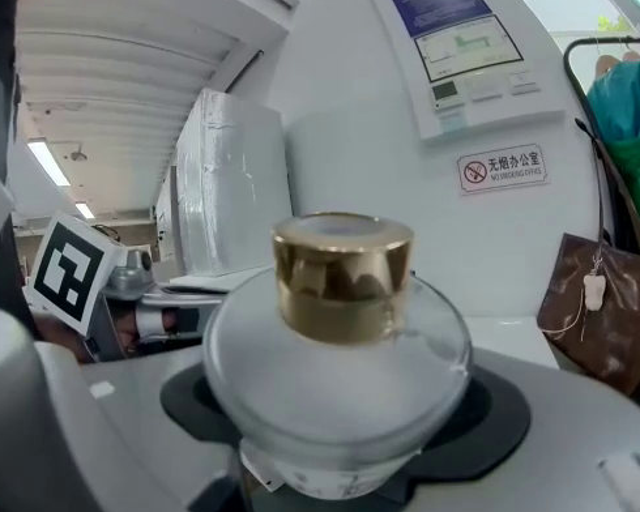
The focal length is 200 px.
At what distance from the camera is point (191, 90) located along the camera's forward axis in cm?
132.4

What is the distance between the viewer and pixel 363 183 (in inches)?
25.50

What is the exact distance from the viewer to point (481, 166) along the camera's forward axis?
40.4cm

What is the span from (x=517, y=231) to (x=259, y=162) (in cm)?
86.9

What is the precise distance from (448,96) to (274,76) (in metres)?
0.99

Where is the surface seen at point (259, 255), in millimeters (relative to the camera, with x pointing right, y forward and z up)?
(-214, 687, 1)

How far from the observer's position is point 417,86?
0.43 meters

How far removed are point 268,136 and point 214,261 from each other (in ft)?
1.77

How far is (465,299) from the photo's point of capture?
1.576ft

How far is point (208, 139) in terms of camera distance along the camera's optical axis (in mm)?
547

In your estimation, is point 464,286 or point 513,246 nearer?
point 513,246

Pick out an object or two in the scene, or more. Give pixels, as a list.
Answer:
- gold cap (342, 273)

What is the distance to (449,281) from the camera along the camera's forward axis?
507 millimetres

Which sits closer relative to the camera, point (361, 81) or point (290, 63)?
point (361, 81)

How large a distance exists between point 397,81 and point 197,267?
0.95m

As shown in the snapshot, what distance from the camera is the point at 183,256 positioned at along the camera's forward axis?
84.3cm

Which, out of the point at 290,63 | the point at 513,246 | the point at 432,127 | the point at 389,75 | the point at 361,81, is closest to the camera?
the point at 513,246

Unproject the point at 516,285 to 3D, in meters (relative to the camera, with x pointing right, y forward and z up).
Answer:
(0.521, 0.381, -0.088)
